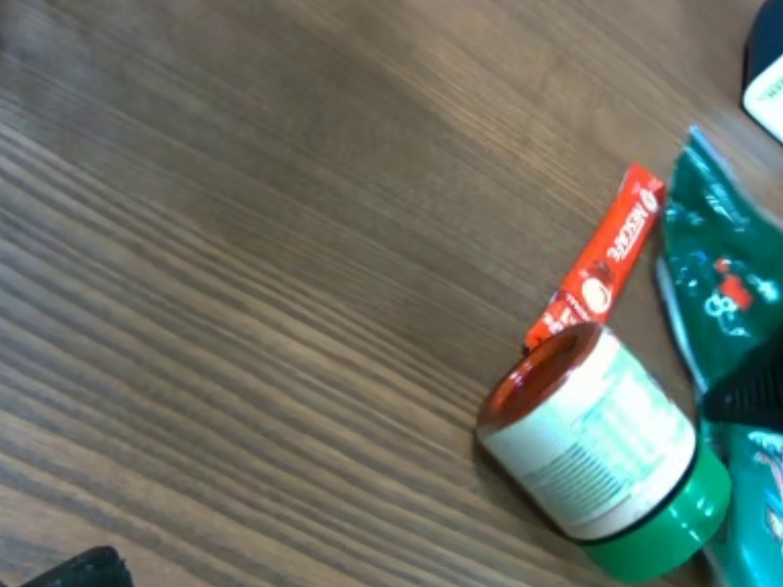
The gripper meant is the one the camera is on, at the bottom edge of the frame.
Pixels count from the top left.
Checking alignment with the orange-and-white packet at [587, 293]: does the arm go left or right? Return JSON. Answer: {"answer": "right"}
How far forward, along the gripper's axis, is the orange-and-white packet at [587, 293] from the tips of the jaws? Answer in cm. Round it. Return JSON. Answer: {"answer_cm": 23}
